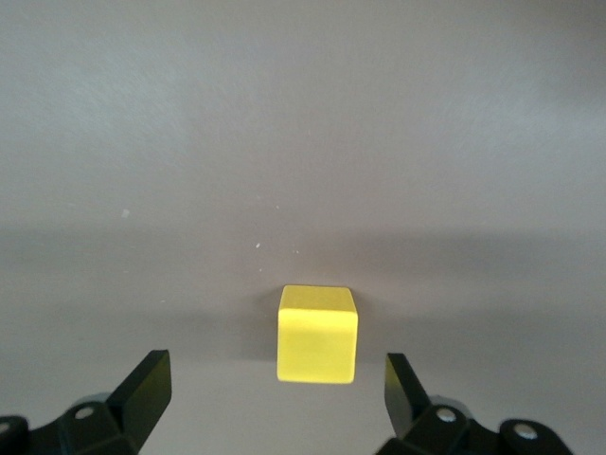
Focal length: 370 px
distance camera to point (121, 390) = 11.9 cm
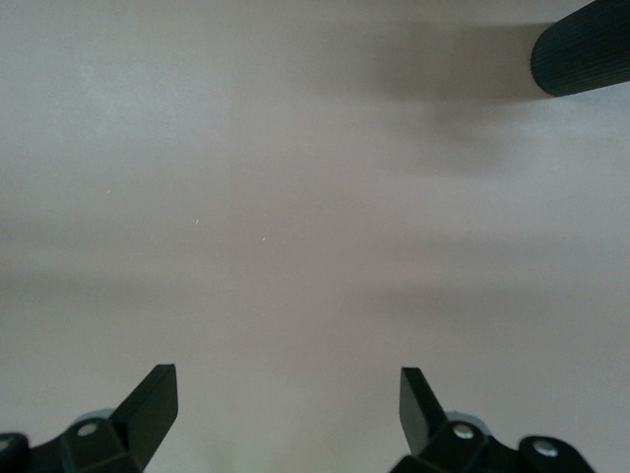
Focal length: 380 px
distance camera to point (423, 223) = 55.7 cm
